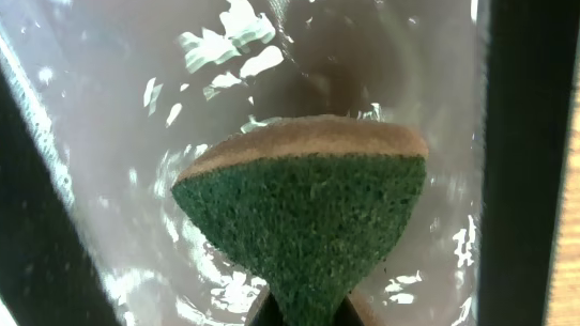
What distance separates the point at [295, 67] from the camera?
Answer:
126 mm
whats closer to the camera the green sponge at [304, 223] or the point at [252, 11]
Answer:
The green sponge at [304, 223]
How far is the point at [149, 62] from me, looking through this camera?
Answer:
128 mm
The green sponge at [304, 223] from the point at [73, 290], distance?
Answer:
131 mm
Depth of the point at [424, 321] from the viewer?
Answer:
166 mm
What distance is there between the point at [295, 67] and the point at [438, 60]?
Answer:
51 mm
Is it the point at [73, 290] or the point at [438, 60] that's farther from the camera?
Answer:
The point at [73, 290]
